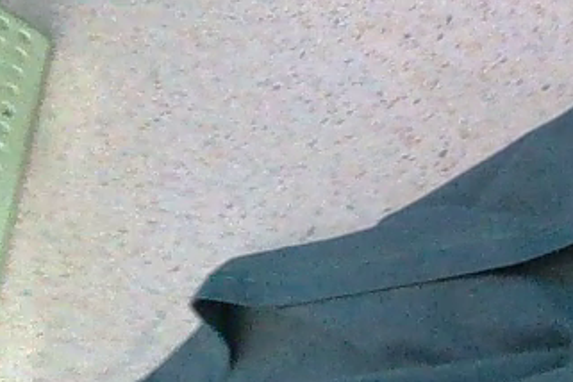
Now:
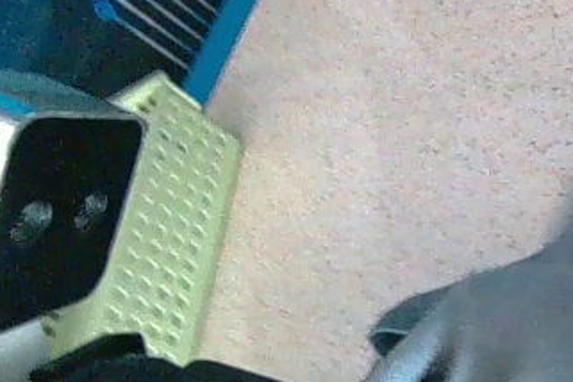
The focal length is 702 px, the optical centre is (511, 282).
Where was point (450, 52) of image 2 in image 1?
out of view
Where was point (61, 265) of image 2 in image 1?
moved
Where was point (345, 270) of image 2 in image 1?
[172, 210]
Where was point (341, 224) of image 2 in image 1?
[168, 156]
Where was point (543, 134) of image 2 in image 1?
[391, 86]
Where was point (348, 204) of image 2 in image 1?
[177, 134]
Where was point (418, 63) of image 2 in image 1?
out of view
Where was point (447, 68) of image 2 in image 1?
out of view
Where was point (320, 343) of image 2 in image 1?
[143, 289]
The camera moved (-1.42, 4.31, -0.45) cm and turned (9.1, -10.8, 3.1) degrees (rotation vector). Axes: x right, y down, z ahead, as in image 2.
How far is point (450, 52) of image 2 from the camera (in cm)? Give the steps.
In image 1: out of view, so can't triangulate
Depth: about 49.6 cm
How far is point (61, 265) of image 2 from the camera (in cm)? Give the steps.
In image 1: it moved, so can't triangulate
Depth: about 13.9 cm
